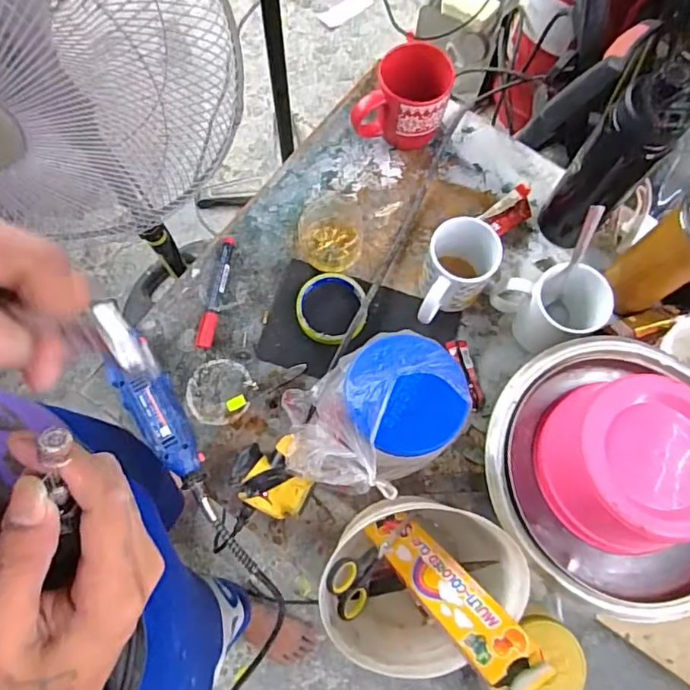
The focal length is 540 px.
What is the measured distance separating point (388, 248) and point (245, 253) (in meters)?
0.19

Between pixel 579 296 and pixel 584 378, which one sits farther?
pixel 579 296

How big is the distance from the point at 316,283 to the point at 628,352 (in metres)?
0.36

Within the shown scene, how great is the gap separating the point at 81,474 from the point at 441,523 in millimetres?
459

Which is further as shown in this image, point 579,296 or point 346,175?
point 346,175

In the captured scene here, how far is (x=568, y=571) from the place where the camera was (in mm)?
489

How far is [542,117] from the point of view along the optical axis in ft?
3.30

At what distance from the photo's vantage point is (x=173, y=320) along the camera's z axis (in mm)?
677

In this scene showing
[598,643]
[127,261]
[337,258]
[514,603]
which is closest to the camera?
[514,603]

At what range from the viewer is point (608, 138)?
55.0 centimetres

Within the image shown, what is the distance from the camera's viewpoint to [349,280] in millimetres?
680

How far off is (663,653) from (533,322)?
102.8cm

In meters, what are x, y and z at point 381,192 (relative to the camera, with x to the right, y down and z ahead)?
(0.048, -0.204, 0.729)

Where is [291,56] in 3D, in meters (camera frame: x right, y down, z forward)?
(-0.177, -0.952, 1.798)

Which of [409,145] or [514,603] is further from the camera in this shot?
[409,145]

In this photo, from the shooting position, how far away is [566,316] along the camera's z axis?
2.091 ft

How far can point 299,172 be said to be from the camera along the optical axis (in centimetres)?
73.4

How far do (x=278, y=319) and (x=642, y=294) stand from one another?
424mm

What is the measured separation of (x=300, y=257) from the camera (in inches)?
27.54

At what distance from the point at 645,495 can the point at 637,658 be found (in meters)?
1.08

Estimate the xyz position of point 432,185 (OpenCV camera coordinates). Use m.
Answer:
(0.117, -0.215, 0.734)

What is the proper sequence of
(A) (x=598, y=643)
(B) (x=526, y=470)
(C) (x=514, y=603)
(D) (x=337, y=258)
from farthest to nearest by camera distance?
(A) (x=598, y=643) → (D) (x=337, y=258) → (B) (x=526, y=470) → (C) (x=514, y=603)

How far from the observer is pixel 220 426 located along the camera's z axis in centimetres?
63.8
